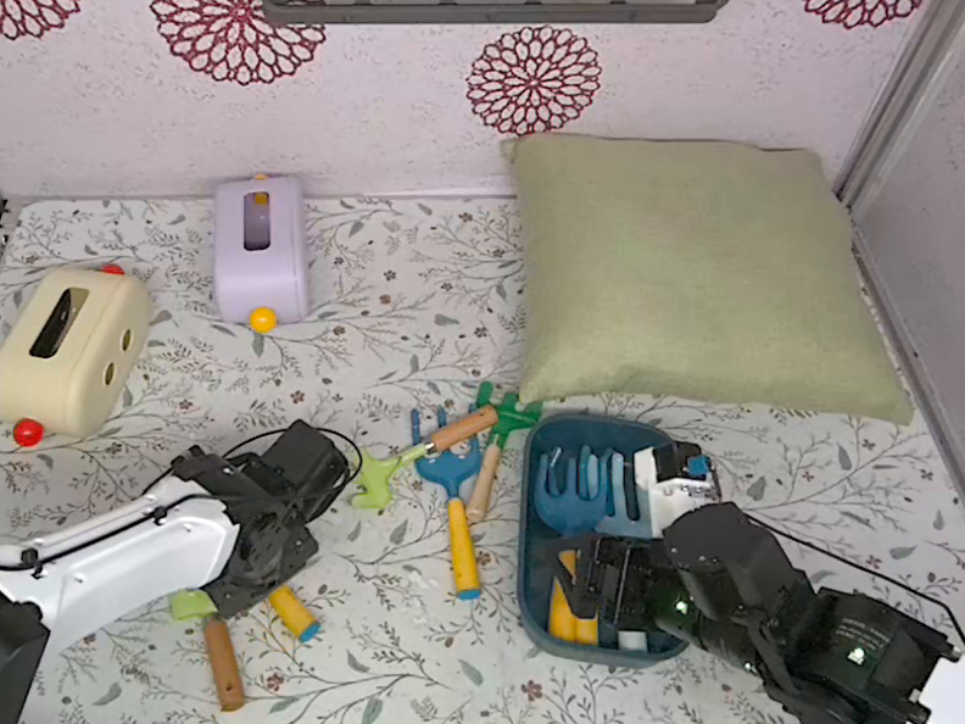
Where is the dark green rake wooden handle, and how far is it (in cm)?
(512, 416), 101.8 cm
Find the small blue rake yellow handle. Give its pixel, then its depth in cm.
(455, 468), 98.2 cm
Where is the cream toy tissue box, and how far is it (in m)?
(68, 345), 0.965 m
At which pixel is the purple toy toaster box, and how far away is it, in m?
(261, 263), 1.050 m
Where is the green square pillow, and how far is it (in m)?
(675, 272), 0.996 m
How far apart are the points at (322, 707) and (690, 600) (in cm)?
36.3
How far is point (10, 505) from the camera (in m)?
0.956
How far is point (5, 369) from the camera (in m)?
0.965
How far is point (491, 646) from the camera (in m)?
0.866
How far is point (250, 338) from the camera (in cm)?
109.8
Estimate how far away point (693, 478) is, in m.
0.706
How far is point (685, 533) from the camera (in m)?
0.610
